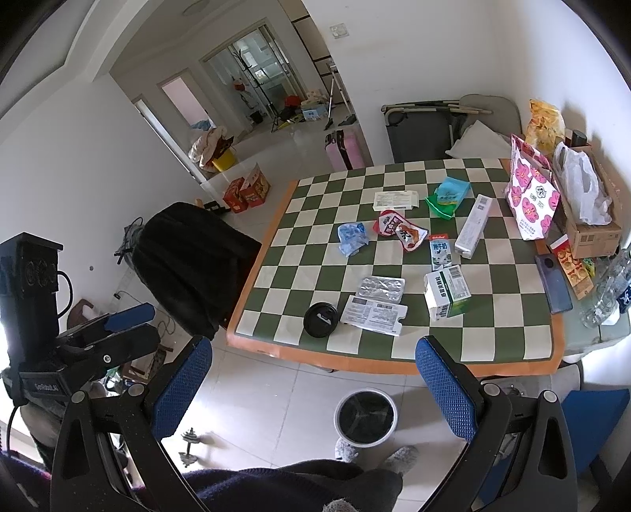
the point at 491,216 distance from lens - 0.54 meters
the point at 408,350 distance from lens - 0.46 meters
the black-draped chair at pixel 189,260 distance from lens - 1.09 meters
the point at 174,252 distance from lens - 1.05 meters
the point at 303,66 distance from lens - 3.09 meters
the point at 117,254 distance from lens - 1.57 meters
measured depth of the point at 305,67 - 3.10 meters
